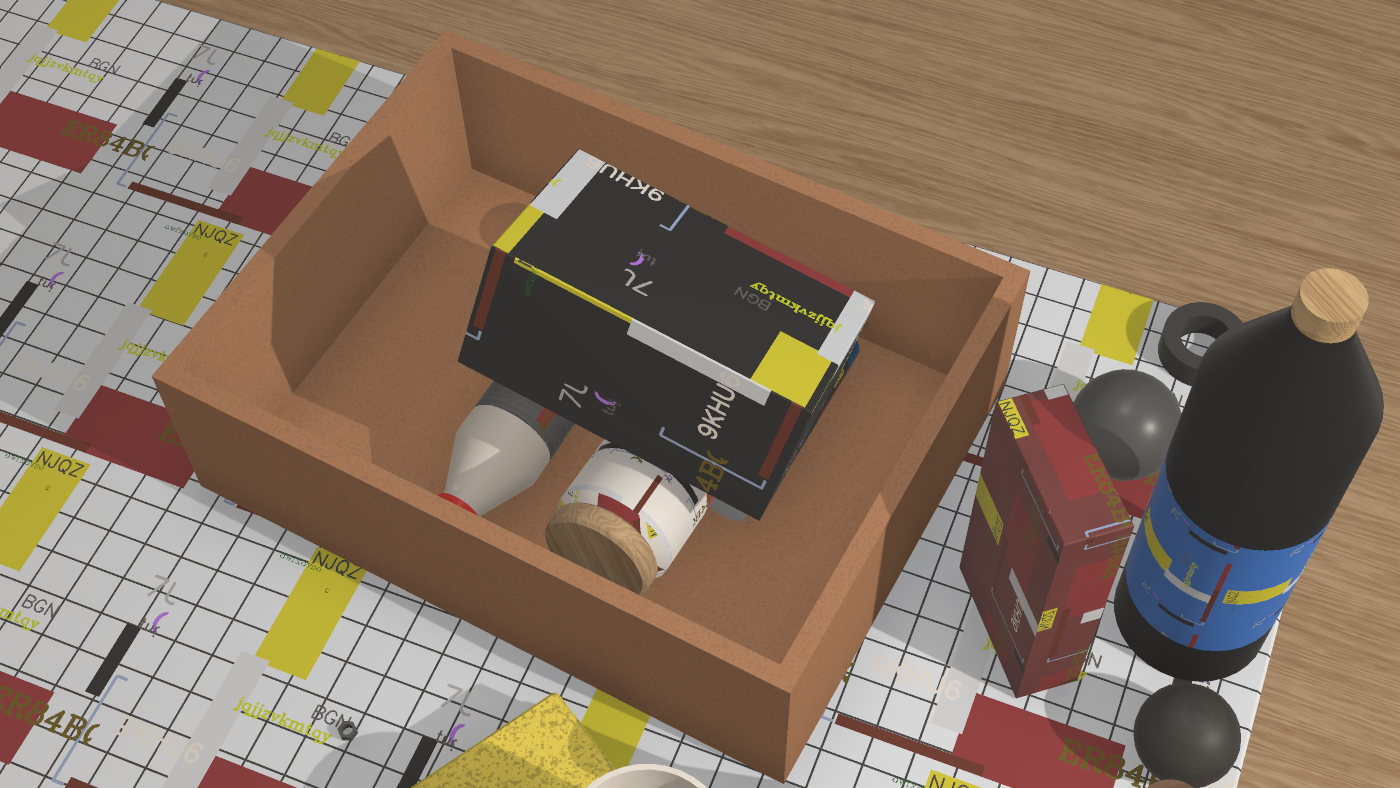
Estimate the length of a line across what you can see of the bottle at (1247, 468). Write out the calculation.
Actual size ≈ 8.6 cm
Opposite edges: (1176, 430), (1332, 514)
Apparent size = √((1332 − 1176)² + (514 − 430)²) = 177 px
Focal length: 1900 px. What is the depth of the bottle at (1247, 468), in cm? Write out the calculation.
Depth = focal length × actual size / apparent size = 1900 × 8.6 / 177 = 92.3 cm
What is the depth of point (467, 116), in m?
1.244
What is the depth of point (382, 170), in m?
1.177
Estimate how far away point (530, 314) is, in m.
0.993
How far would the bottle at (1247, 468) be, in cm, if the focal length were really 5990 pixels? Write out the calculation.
Depth = focal length × actual size / apparent size = 5990 × 8.6 / 177 = 291.0 cm
